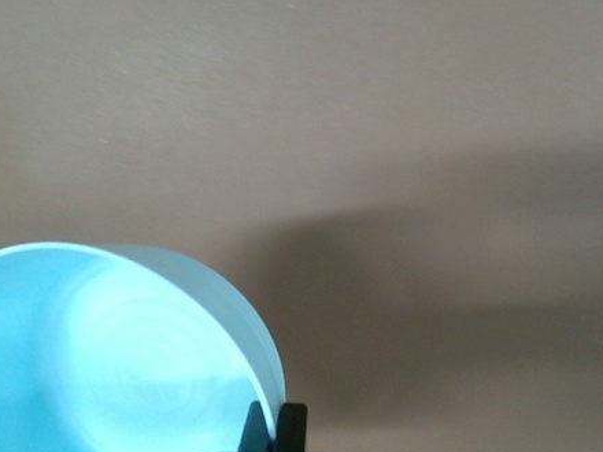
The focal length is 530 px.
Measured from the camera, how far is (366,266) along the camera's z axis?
0.892ft

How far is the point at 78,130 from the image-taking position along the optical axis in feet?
0.948

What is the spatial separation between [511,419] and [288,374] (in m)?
0.121

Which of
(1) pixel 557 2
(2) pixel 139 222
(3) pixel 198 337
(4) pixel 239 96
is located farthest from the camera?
(2) pixel 139 222

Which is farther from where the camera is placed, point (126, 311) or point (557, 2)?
point (557, 2)

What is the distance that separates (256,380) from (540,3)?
8.12 inches

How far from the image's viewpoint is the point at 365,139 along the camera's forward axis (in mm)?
260

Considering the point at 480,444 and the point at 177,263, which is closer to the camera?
the point at 177,263

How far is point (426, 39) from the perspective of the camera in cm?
24.6

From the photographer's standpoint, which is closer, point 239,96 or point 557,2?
point 557,2

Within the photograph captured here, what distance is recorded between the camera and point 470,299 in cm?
26.4

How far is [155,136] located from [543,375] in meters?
0.236

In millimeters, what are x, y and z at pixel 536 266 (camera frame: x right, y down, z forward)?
(115, 20, 255)

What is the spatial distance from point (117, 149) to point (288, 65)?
0.103 m

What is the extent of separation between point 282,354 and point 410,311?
0.074 meters

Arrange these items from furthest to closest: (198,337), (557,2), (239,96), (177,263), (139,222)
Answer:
(139,222) → (239,96) → (557,2) → (198,337) → (177,263)

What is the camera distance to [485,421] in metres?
0.275

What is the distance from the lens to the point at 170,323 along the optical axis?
0.188 metres

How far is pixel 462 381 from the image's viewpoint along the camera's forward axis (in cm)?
27.3

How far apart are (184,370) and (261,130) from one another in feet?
0.424

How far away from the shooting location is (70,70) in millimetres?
284

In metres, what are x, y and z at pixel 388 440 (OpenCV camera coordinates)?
(0.048, 0.119, 0.288)

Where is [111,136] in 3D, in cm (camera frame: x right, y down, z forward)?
(-10.1, -4.8, 28.6)
